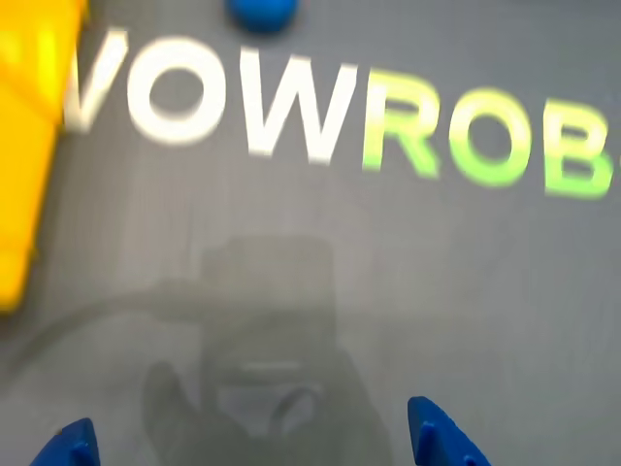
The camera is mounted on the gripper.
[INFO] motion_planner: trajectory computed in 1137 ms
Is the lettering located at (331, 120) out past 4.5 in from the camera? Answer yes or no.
yes

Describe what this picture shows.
A blurry close view of a grey surface with large white and green letters, a yellow object at the left, a round blue object at the top and two blue gripper tips at the bottom.

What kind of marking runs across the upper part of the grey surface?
Large printed capital letters

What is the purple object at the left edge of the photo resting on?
It's yellow, not purple, and it's over a grey surface.

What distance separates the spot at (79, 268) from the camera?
7.7 in

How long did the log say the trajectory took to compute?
1137 ms

